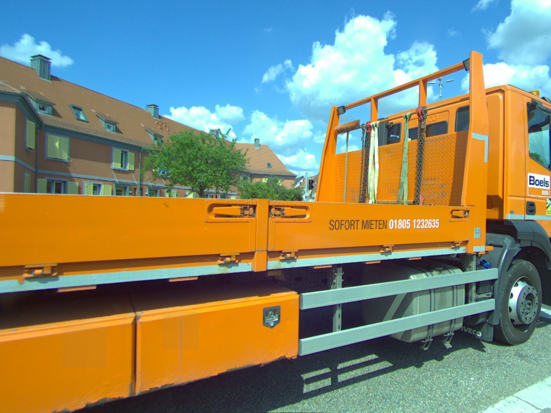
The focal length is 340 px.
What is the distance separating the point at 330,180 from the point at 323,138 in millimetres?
632

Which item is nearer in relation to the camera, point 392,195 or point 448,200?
point 448,200

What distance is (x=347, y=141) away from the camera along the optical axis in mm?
4904

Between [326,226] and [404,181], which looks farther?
[404,181]

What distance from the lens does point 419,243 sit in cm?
278

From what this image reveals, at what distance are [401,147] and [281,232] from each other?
8.41 feet

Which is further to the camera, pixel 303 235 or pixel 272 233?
pixel 303 235

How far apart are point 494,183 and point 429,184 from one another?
719 millimetres

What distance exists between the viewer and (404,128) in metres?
3.99

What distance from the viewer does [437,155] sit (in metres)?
3.64

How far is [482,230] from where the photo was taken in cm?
364

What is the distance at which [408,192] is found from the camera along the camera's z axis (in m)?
4.01

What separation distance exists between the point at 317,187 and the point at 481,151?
2369mm

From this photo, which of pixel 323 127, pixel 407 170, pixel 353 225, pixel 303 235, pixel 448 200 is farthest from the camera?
pixel 323 127

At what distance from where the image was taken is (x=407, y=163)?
13.1 feet

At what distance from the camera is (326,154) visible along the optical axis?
17.5ft

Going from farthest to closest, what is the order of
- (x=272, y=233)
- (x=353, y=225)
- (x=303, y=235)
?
(x=353, y=225) > (x=303, y=235) > (x=272, y=233)

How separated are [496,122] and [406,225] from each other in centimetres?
201

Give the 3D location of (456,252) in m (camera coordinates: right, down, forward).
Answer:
(1.77, 0.43, 3.21)

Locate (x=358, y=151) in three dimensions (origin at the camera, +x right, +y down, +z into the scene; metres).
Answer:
(1.19, -0.75, 4.77)

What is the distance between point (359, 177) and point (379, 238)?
2.38 metres

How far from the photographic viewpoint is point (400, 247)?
2.66 meters

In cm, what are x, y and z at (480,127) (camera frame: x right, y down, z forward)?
(233, -86, 372)
